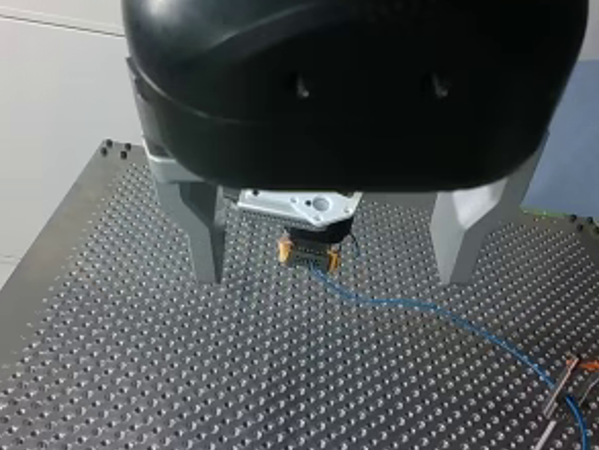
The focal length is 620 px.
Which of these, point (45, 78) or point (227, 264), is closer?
point (227, 264)

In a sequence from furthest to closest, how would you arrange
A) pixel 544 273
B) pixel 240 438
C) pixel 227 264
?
pixel 544 273
pixel 227 264
pixel 240 438

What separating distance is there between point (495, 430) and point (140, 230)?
48.7cm

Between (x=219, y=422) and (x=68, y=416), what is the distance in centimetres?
13.5

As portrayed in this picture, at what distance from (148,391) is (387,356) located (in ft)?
0.86

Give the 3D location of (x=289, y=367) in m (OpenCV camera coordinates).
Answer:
(-0.011, 0.149, 0.648)

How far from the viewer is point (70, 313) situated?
0.66 meters

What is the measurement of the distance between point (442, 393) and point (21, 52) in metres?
1.23

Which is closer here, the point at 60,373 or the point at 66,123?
the point at 60,373

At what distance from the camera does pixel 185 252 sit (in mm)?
784

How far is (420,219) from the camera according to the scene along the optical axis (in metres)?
0.96

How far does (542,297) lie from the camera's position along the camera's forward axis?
0.84 meters

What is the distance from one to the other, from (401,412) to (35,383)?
35.4 centimetres

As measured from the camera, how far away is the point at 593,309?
0.83m

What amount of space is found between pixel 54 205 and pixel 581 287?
4.261 feet

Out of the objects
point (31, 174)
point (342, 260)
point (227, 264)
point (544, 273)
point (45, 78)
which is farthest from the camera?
point (31, 174)

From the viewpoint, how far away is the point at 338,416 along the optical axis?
0.60 metres

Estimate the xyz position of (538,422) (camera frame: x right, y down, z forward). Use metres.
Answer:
(0.246, 0.203, 0.644)

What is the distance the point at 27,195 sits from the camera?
162.0 centimetres

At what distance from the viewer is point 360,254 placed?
85.1 cm

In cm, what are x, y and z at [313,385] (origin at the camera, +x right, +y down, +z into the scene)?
(1.5, 16.4, 63.2)

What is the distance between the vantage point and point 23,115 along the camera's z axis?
149.5 centimetres
